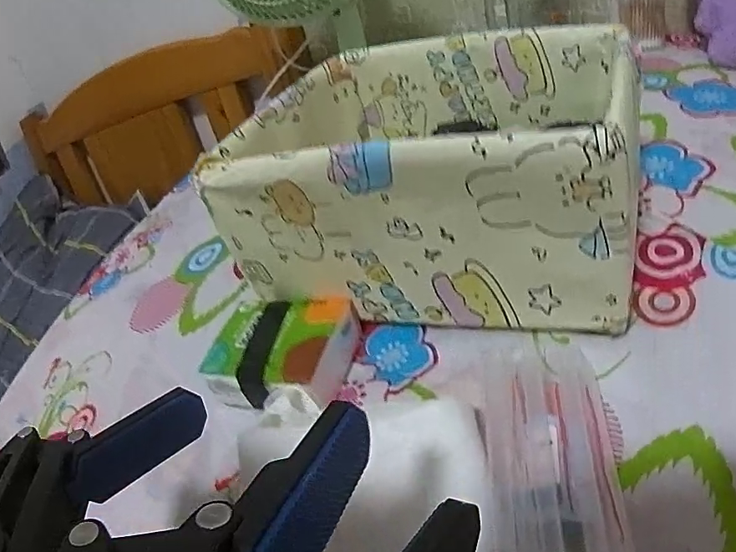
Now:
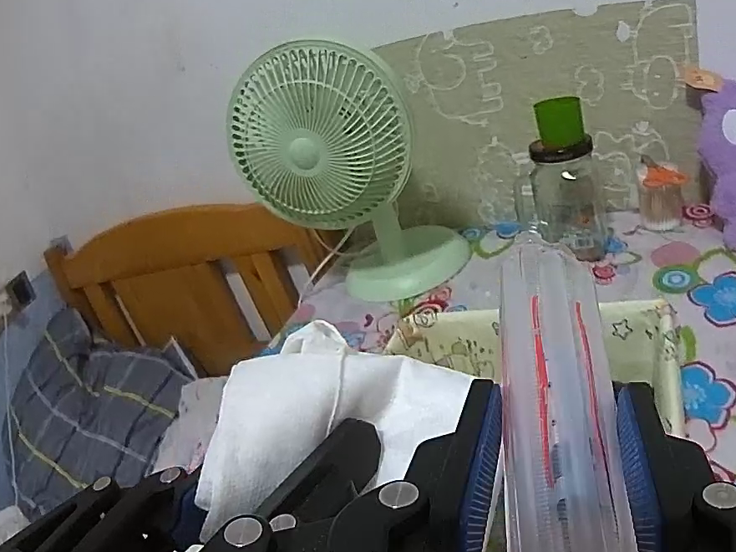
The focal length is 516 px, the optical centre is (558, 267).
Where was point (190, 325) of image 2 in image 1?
[157, 179]
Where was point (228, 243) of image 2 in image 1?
[197, 80]
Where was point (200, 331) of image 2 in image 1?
[165, 182]
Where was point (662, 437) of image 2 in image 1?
on the gripper
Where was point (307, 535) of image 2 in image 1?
on the gripper
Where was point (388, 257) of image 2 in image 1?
hidden
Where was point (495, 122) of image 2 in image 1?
out of view
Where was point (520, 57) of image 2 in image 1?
out of view
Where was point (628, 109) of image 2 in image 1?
out of view
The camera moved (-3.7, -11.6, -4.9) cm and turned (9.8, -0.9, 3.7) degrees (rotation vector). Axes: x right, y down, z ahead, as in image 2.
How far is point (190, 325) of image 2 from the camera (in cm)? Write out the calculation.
In image 1: (157, 179)
Lens distortion: too large to triangulate
Estimated depth ≈ 87.2 cm
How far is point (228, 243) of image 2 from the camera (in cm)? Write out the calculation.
In image 1: (197, 80)
Lens distortion: too large to triangulate
Estimated depth ≈ 76.5 cm
